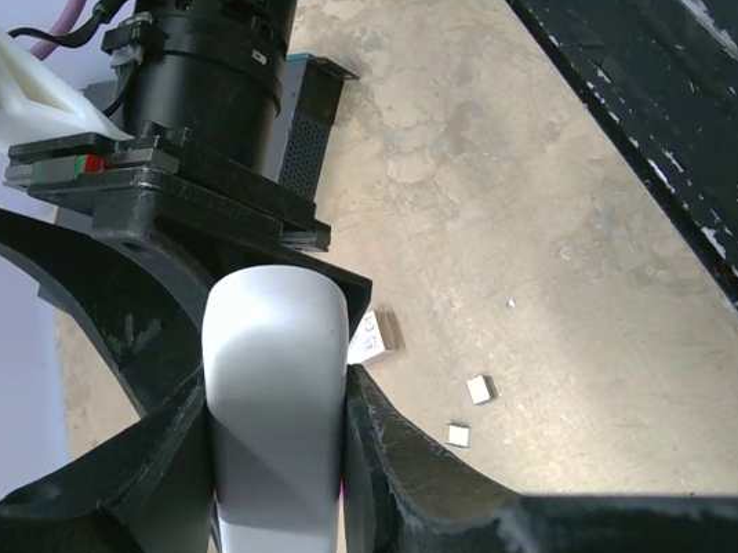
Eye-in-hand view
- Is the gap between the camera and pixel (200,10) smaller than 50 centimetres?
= Yes.
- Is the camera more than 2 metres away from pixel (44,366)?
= No.
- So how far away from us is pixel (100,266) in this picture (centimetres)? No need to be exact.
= 21
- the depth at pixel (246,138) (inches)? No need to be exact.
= 8
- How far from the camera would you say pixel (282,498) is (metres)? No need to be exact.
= 0.13
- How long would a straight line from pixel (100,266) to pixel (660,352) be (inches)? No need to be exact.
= 11
